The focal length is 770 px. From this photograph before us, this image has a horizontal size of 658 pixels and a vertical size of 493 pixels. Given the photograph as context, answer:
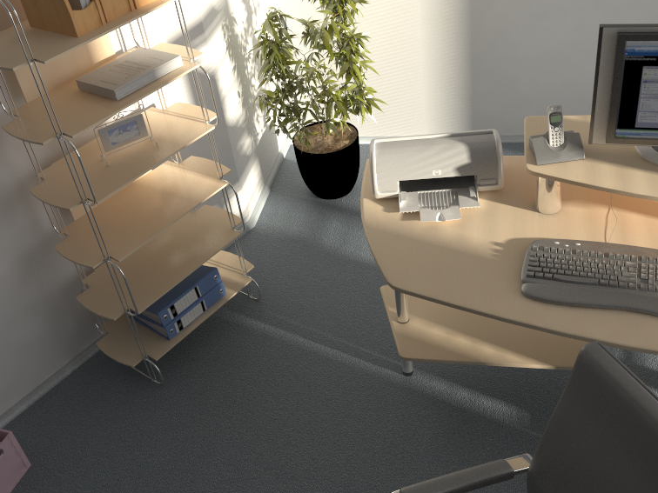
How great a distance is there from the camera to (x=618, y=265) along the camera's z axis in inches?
85.3

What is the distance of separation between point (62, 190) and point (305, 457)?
4.08 feet

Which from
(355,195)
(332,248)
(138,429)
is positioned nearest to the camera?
(138,429)

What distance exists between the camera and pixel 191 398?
2989 millimetres

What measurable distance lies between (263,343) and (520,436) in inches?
43.1

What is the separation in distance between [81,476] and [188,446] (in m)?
0.39

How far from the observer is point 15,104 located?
8.70 ft

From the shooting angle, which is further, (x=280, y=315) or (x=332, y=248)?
(x=332, y=248)

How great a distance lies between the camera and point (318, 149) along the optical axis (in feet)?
12.3

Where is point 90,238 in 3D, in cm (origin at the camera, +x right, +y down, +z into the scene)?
(-87, -3, 281)

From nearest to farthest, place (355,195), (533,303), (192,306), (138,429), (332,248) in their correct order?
(533,303) → (138,429) → (192,306) → (332,248) → (355,195)

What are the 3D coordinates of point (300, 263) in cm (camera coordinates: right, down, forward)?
(-13, 8, 356)

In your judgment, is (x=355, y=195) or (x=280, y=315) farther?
(x=355, y=195)

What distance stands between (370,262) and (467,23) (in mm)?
1317

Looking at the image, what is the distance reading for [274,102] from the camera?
12.1 ft

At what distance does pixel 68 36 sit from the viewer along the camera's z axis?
2365 mm

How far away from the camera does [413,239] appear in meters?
2.41

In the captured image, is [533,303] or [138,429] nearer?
[533,303]

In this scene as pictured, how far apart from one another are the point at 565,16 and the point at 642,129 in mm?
1646

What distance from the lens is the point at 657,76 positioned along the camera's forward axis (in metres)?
2.14

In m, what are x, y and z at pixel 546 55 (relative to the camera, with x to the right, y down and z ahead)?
(1.08, -0.96, 3.83)

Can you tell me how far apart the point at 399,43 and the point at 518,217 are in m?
1.80

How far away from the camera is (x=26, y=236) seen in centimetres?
285
